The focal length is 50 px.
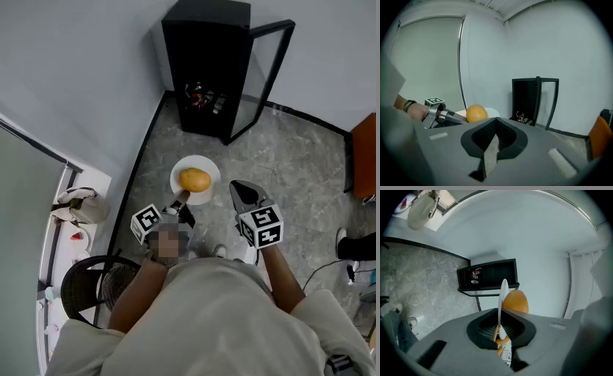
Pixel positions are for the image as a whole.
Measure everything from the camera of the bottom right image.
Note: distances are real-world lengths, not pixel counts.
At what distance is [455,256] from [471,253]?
304 mm

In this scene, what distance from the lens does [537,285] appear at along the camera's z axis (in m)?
1.065

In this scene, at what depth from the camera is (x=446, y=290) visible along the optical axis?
0.642 m

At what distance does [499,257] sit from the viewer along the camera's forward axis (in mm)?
1070

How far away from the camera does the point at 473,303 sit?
3.720 ft

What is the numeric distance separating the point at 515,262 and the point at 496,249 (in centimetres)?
43.2

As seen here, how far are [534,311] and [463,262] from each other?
1.946m

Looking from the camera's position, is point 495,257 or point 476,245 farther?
point 495,257

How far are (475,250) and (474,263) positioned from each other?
364 mm

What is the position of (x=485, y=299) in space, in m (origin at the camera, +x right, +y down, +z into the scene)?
(-0.275, 0.378, 1.158)

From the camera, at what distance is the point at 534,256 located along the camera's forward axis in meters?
0.993

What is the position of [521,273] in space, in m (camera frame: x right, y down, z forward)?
(0.485, -0.198, 1.090)

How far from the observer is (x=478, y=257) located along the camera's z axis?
1102 millimetres

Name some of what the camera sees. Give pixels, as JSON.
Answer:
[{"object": "plate", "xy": [503, 295]}, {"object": "orange food", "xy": [516, 302]}]

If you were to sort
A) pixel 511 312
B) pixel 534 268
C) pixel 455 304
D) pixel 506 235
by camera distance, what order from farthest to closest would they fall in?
pixel 534 268
pixel 455 304
pixel 506 235
pixel 511 312

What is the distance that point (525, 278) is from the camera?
1.091m

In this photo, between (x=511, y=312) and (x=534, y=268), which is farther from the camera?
(x=534, y=268)

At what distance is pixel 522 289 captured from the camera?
1112mm
